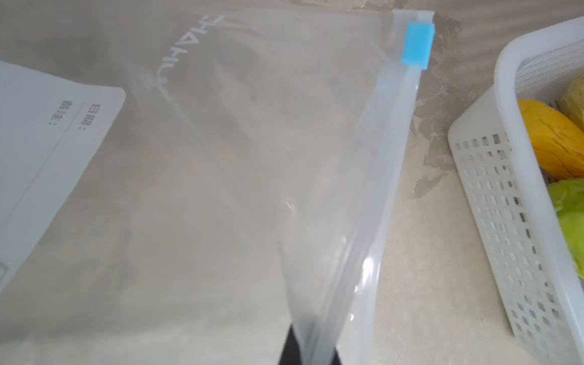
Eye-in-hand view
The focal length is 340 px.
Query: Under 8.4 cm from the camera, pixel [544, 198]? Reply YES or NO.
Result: NO
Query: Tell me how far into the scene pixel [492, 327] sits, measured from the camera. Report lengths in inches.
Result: 11.7 in
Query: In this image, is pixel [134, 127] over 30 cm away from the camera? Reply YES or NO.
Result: NO
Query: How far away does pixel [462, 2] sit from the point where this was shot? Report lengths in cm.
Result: 32.0 cm
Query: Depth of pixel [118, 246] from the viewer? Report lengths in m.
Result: 0.237 m
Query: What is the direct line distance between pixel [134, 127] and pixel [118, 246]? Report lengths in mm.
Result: 76 mm
